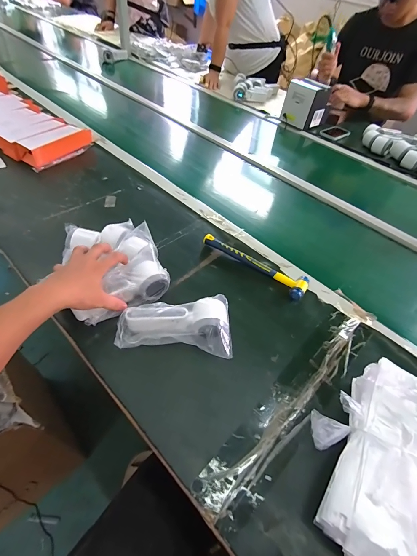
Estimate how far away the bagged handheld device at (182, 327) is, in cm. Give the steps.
Edge pixels: (117, 323), (231, 335)
Physical size ~ 19.5 cm
Apparent size = sqrt((231 - 117)**2 + (335 - 323)**2) = 115 px
Focal length ~ 270 px
Distance from the camera = focal length * physical size / apparent size = 270 * 19.5 / 115 = 45.8 cm
